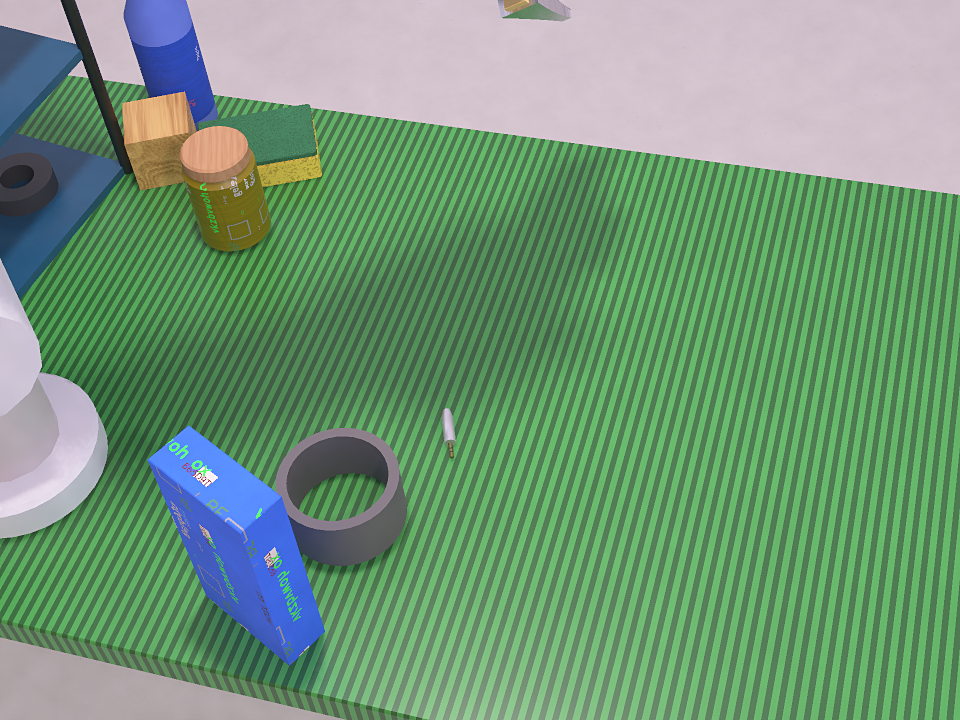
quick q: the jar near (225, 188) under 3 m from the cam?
Yes.
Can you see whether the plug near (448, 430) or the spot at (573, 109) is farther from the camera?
The spot at (573, 109).
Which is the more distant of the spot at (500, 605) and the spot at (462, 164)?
The spot at (462, 164).
